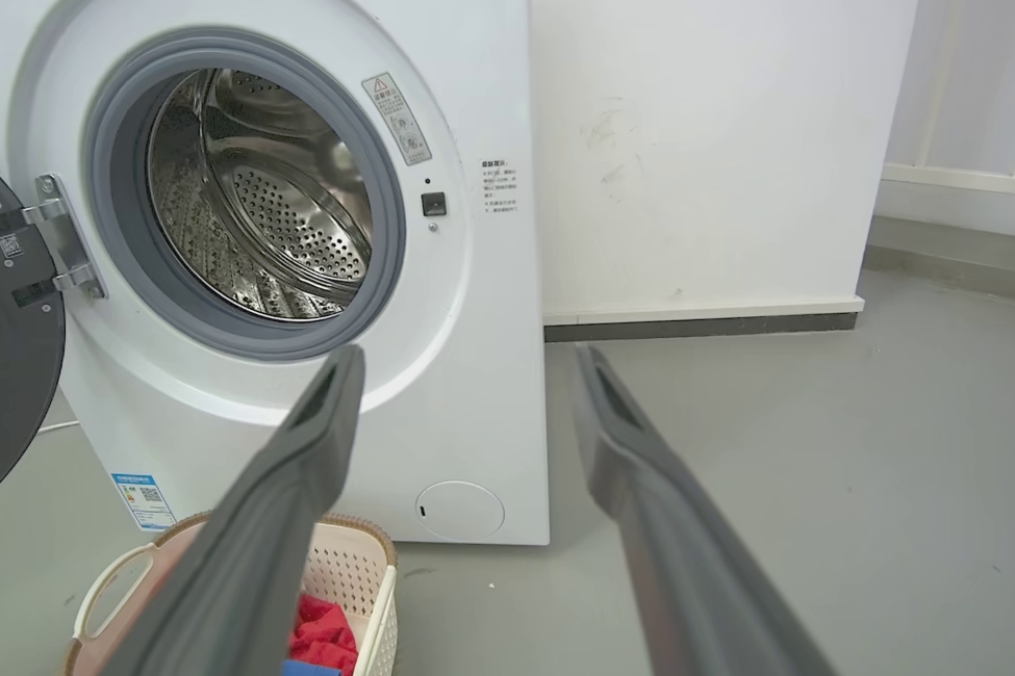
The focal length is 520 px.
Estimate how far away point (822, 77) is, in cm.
88.2
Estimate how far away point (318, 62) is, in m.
0.45
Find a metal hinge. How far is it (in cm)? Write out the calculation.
Position in the image: (47, 215)
Edges: (35, 184), (79, 288)
Span in pixels = √((79 − 35)² + (288 − 184)²) = 113 px
True span ≈ 11.7 cm
Depth = focal length × true span / span in pixels = 520 × 11.7 / 113 = 53.8 cm
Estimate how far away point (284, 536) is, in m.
0.07
